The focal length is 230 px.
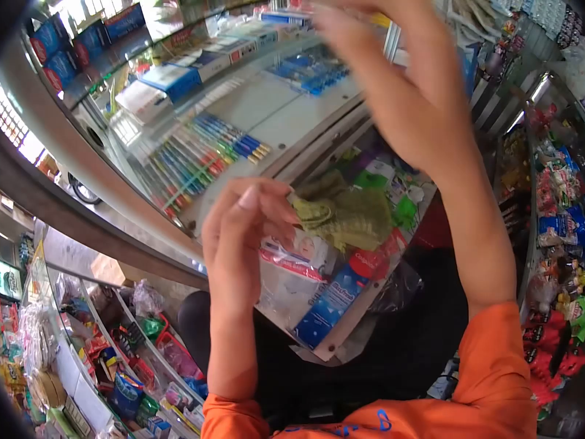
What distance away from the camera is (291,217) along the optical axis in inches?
7.03

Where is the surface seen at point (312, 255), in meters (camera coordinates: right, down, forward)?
(0.037, 0.068, 0.415)

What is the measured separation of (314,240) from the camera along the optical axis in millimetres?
423

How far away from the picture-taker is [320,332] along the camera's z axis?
0.346 metres

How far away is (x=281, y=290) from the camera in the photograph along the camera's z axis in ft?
1.370

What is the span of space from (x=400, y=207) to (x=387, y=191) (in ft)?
0.160

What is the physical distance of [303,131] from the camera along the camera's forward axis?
0.325 meters

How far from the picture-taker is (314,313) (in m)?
0.360

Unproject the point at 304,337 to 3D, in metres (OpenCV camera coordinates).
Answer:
(0.019, 0.199, 0.344)

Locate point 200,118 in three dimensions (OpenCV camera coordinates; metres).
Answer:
(-0.160, -0.171, 0.335)

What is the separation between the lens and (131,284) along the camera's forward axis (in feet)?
3.484

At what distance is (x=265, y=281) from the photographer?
1.384 feet

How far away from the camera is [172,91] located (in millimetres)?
308
